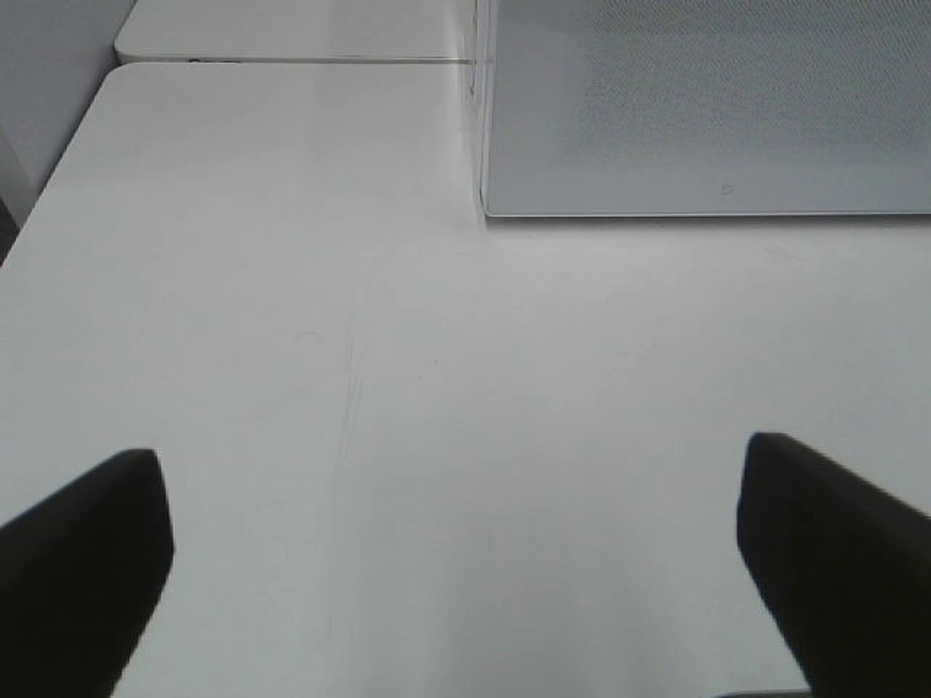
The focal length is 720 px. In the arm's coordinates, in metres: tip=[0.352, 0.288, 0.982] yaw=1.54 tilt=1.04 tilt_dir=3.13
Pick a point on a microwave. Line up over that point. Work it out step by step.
Microwave: at (621, 108)
Where the gripper would land: below the picture
Offset right in the picture: about 0.103 m
Offset up in the picture: about 0.352 m
Picture right, in the arm's axes = (cos(yaw), sin(yaw)) = (cos(1.54), sin(1.54)) = (0.031, 1.000)
Picture up, in the arm's axes = (-sin(yaw), cos(yaw)) = (-1.000, 0.031)
Move = offset right * picture right + offset up * picture up = 0.103 * (0.031, 1.000) + 0.352 * (-1.000, 0.031) = (-0.349, 0.114) m
New position = tip + move = (0.352, 0.288) + (-0.349, 0.114) = (0.003, 0.402) m
Distance to move = sqrt((-0.349)^2 + 0.114^2) = 0.367 m
Lined up already (within 0.02 m)? 0.367 >= 0.02, so no
